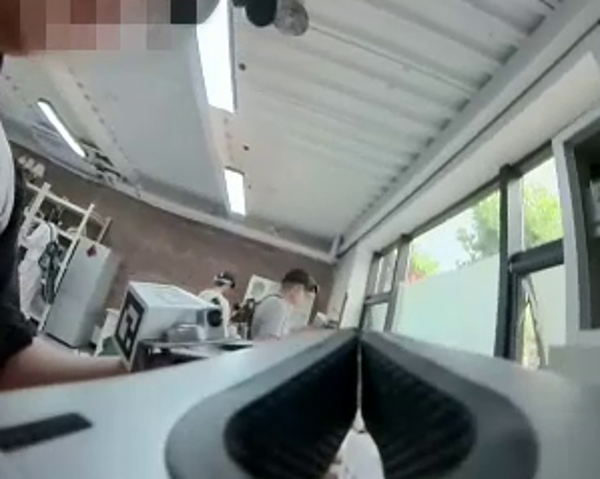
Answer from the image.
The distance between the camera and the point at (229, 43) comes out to 1.41 metres.
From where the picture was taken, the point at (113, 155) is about 4.15 metres away.
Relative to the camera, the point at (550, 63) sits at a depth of 1.00 metres.
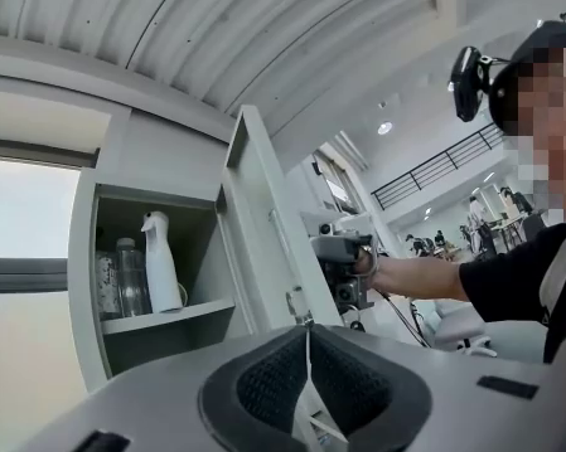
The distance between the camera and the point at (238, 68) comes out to 1.07 metres.
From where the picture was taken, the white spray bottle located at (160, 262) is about 0.33 metres away.
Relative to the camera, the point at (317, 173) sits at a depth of 2.60 metres.
